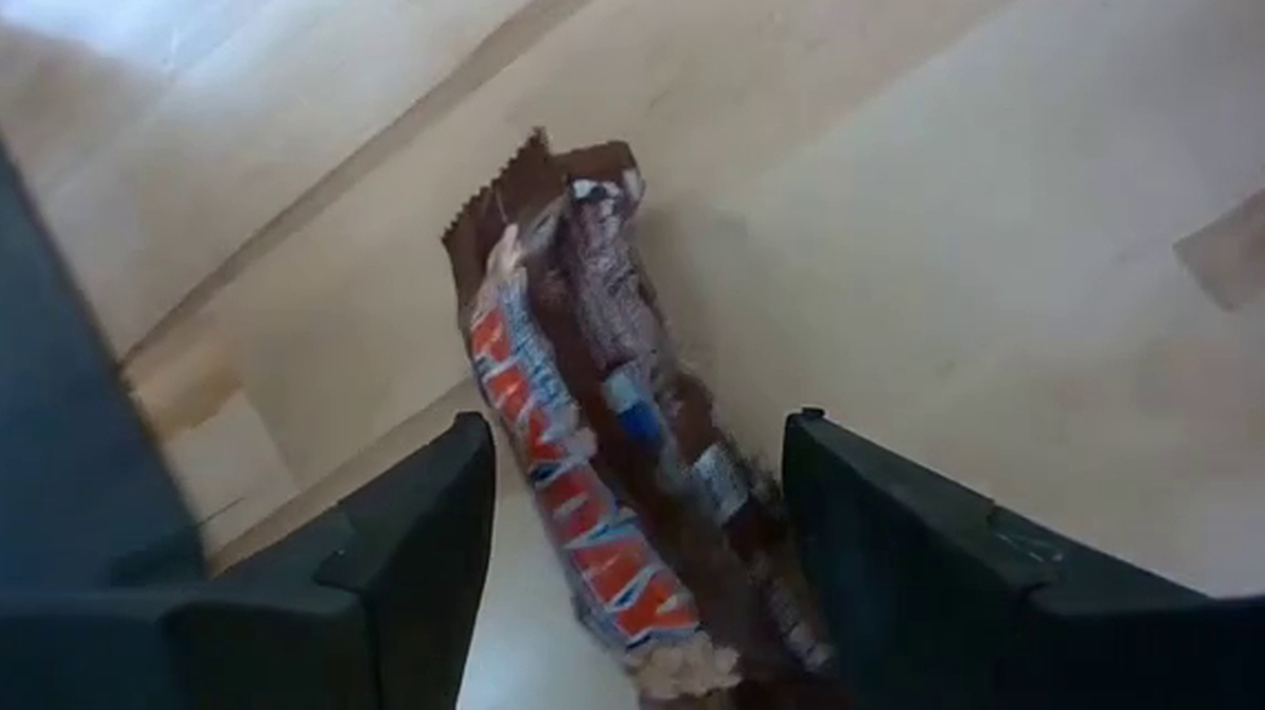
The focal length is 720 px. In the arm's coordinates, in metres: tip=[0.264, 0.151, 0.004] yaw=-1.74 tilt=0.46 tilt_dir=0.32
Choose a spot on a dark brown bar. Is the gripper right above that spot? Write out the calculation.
Dark brown bar: pixel (615, 445)
Going straight down, the gripper lands at: (642, 443)
Gap right in the picture ≈ -0.002 m
Gap up in the picture ≈ 0.001 m
Picture right, in the arm's axes = (cos(yaw), sin(yaw)) = (cos(-1.74), sin(-1.74)) = (-0.168, -0.986)
Picture up, in the arm's axes = (-sin(yaw), cos(yaw)) = (0.986, -0.168)
Move = gap right × picture right + gap up × picture up = -0.002 × (-0.168, -0.986) + 0.001 × (0.986, -0.168) = (0.001, 0.002) m
Goal = tip + move = (0.264, 0.151) + (0.001, 0.002) = (0.265, 0.153) m
Length of the move = √(0.001² + 0.002²) = 0.002 m
Lined up (within 0.02 m)? 0.002 < 0.02, so yes
